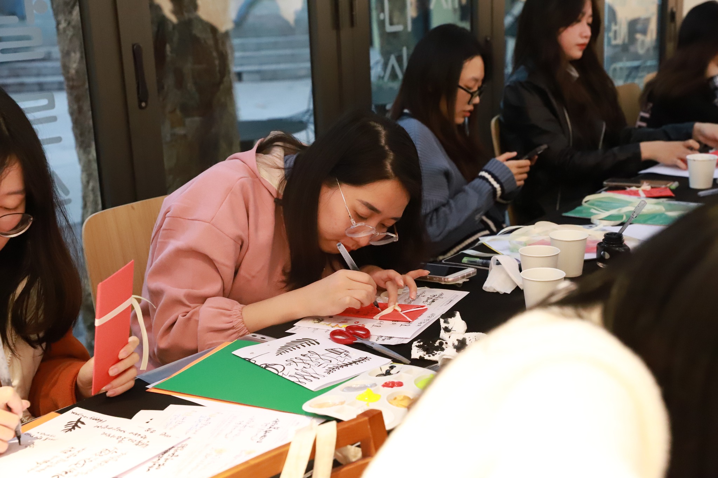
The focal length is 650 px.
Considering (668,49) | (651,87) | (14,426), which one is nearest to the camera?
(14,426)

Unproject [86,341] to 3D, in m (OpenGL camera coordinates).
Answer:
(-1.07, -0.40, -2.56)

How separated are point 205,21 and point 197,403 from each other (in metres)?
2.01

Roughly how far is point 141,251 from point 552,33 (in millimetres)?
2076

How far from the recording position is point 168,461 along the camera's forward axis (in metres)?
0.86

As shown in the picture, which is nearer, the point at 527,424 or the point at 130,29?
the point at 527,424

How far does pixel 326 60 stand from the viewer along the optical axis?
3051 mm

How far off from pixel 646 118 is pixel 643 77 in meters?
2.48

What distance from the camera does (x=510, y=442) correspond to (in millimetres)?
353

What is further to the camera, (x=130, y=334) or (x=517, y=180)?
(x=517, y=180)

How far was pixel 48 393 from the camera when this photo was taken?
1290 millimetres

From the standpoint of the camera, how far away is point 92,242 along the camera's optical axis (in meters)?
1.69

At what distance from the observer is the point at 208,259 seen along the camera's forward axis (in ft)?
4.84

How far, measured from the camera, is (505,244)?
71.7 inches

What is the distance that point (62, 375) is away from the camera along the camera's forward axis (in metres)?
1.29

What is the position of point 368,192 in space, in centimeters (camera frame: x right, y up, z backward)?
(2, 11, -154)

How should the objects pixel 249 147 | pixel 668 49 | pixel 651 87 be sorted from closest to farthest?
1. pixel 249 147
2. pixel 651 87
3. pixel 668 49

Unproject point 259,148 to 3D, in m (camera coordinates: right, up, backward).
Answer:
(-0.26, 0.24, -1.73)

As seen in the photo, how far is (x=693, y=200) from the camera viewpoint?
218 centimetres

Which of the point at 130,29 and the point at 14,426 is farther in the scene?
the point at 130,29

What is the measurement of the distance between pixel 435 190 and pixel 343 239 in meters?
0.80

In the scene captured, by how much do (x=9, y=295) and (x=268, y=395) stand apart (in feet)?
1.97

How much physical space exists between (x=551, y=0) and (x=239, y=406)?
259 centimetres
